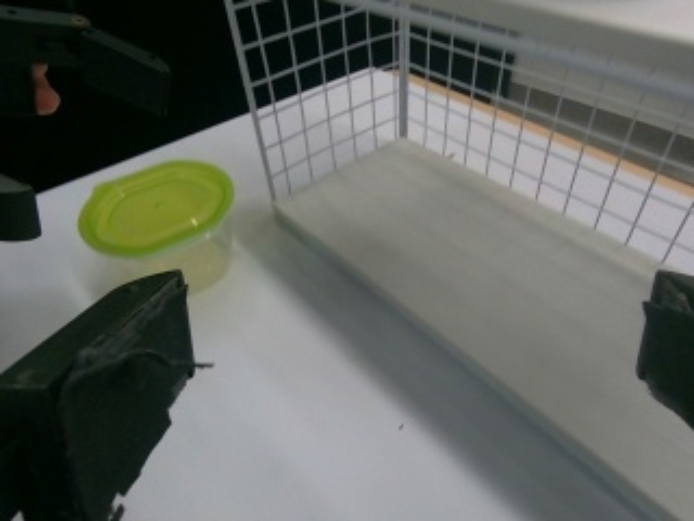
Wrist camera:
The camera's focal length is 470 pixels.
Tell me how far into the scene the green lid located at (159,224) sits, measured from the camera. [mm] Return JSON. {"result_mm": 322}
How far off is point (656,257) from whoever took this picture? [mm] Return JSON. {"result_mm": 334}
Is point (469,341) less than 100 mm away from where the picture was taken? Return JSON. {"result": false}
Which of point (536,411) or point (437,372) is the shorter distance from the camera? Return JSON. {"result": "point (536,411)"}
I need the actual distance from point (556,326) to point (380,433), not the on-screen one. [mm] Return JSON. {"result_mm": 124}
